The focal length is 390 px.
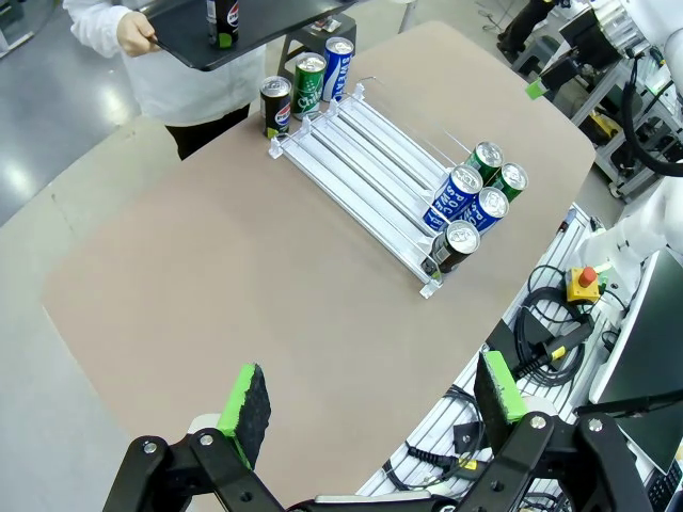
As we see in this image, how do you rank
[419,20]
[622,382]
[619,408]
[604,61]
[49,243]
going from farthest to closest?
[419,20]
[49,243]
[622,382]
[619,408]
[604,61]

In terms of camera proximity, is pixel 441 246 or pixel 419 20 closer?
pixel 441 246

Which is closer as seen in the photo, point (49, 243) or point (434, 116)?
point (434, 116)

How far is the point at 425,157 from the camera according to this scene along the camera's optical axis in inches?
28.51

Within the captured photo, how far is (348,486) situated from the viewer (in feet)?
1.64

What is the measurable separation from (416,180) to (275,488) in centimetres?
57.1

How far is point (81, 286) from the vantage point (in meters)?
0.54

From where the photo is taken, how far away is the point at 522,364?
743 mm

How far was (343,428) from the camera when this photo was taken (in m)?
0.53

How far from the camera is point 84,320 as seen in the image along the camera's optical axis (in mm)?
519

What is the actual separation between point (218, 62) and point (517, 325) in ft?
2.56

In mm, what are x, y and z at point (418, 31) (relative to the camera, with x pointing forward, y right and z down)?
(901, 210, -612)

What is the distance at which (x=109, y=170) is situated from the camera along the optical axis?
1.56 meters

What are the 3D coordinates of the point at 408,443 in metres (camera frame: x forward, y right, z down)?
(0.662, 0.127, 0.345)

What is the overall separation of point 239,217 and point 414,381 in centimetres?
38.6

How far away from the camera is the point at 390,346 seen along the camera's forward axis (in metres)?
0.59

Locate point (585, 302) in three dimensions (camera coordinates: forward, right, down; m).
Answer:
(0.791, 0.584, 0.103)

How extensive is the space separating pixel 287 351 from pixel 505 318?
49.5cm

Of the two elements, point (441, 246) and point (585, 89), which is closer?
point (441, 246)

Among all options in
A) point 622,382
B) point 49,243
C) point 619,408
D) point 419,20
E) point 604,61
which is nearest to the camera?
point 604,61

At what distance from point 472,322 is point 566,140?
23.30 inches

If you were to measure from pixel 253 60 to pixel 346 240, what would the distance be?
51.7cm

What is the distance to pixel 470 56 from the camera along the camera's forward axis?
0.90m
